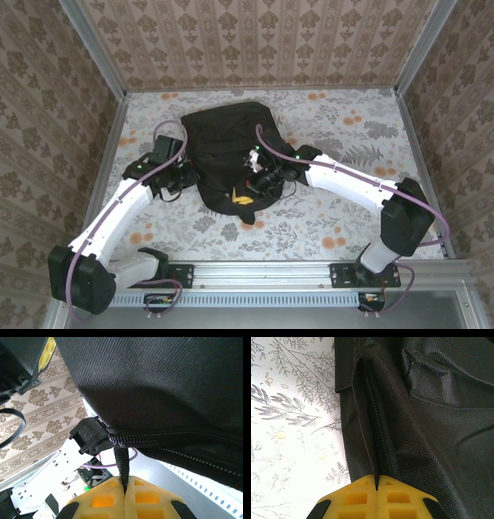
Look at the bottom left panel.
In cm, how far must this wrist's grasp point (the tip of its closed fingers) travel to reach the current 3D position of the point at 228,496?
27.7

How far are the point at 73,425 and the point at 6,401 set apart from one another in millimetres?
577

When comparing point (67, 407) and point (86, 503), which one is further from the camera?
point (67, 407)

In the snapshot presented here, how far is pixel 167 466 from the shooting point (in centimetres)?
38.4

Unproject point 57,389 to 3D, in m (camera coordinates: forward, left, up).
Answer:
(0.575, 0.256, 0.150)

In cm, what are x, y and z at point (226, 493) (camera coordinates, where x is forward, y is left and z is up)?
(26.8, -19.1, -11.9)

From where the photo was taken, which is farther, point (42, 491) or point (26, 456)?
point (26, 456)

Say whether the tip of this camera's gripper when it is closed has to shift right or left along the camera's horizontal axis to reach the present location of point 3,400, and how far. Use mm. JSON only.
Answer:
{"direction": "left", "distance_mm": 102}

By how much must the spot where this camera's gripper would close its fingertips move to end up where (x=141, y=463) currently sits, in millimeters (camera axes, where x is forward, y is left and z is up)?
(411, -63, -87)

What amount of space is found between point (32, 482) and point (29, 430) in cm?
31.4

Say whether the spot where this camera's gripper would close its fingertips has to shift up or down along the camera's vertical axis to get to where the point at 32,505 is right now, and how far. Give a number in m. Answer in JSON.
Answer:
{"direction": "down", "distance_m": 0.136}

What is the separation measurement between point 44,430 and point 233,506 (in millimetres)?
647

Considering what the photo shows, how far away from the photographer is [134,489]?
72 mm

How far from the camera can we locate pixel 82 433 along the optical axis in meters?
0.343

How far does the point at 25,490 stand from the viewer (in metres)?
0.331

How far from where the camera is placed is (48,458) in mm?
683

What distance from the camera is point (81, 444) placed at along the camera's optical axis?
0.340 m

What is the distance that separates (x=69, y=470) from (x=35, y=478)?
0.080 meters

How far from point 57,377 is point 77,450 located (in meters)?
0.359

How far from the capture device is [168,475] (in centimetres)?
40.5

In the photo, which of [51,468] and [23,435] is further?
[23,435]

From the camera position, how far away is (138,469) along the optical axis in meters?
0.552

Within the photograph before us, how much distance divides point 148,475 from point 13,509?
1.235 feet

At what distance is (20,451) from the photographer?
0.591 m

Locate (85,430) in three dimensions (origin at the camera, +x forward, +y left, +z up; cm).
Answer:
(34.2, 8.5, -0.7)

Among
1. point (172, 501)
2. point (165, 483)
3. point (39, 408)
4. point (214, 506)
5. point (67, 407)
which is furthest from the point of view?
point (67, 407)

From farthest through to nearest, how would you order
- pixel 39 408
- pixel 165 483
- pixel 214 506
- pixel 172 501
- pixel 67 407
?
1. pixel 67 407
2. pixel 39 408
3. pixel 165 483
4. pixel 214 506
5. pixel 172 501
